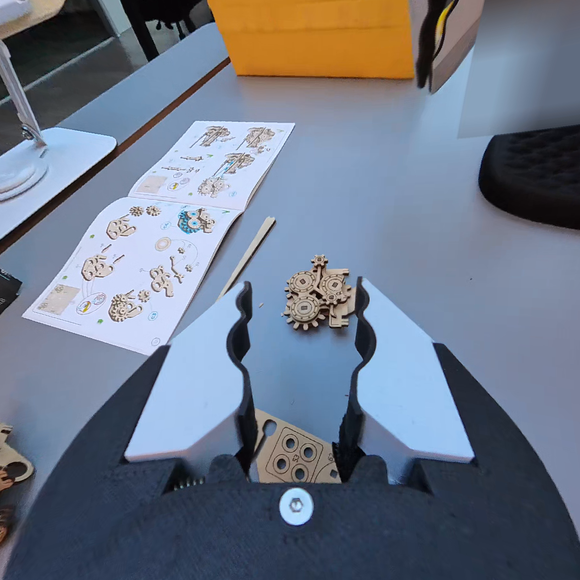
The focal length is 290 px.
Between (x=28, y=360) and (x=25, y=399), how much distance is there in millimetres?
33

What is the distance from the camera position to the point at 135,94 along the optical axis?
0.49 metres

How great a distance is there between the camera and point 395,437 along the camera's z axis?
6.1 centimetres

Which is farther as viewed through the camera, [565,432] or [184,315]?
[184,315]

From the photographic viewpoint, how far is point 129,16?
6.476 ft

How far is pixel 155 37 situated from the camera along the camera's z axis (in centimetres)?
323.0

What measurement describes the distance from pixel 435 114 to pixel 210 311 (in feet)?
1.15

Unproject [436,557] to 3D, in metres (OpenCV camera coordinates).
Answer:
(0.023, 0.042, 0.040)

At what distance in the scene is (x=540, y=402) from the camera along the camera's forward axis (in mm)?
145

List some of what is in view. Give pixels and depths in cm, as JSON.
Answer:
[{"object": "grey table", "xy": [444, 298], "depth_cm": 19.1}, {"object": "small wooden gear assembly", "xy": [316, 295], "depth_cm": 20.1}, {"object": "thin wooden stick", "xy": [250, 252], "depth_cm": 24.4}, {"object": "open instruction booklet", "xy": [156, 243], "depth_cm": 26.5}, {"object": "black padded mat", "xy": [569, 177], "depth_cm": 21.0}, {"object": "yellow bin", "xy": [311, 22], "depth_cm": 36.9}]

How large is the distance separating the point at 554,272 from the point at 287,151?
27.0 cm

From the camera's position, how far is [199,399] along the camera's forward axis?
0.07 m

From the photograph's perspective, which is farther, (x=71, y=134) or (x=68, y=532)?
(x=71, y=134)

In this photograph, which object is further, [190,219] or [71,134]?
[71,134]

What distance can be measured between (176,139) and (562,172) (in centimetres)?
40.2

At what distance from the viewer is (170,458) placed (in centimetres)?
6.1

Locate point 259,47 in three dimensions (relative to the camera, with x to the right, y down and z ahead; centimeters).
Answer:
(-4.1, -33.0, 42.1)

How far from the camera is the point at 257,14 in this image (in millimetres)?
387
